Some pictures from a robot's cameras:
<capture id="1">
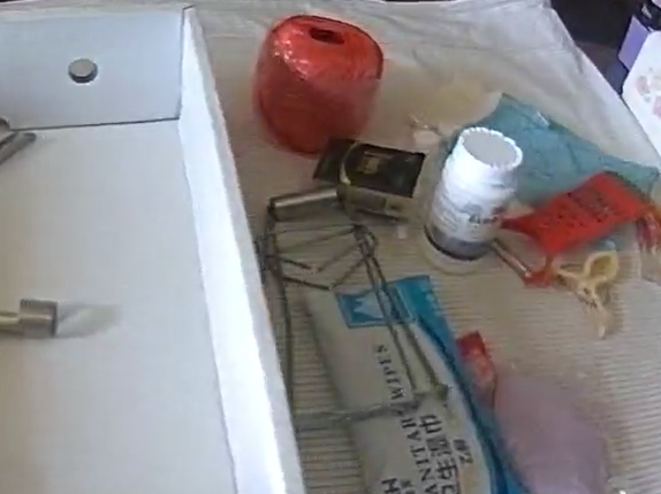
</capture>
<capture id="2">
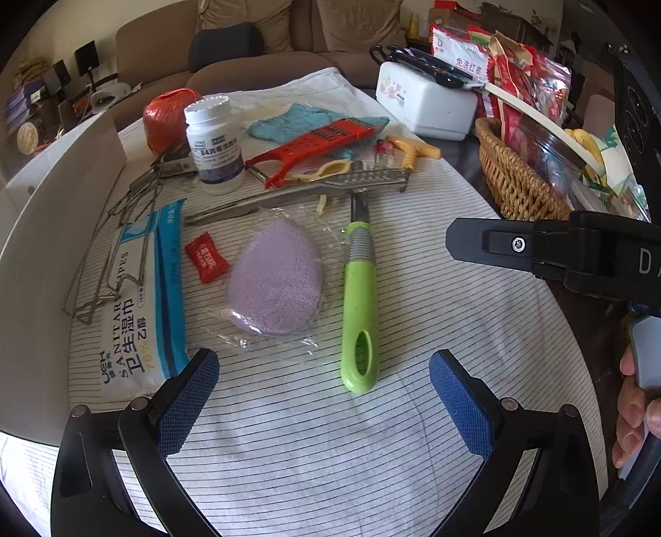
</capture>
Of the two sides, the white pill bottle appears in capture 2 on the left.
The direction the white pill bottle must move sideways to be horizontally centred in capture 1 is left.
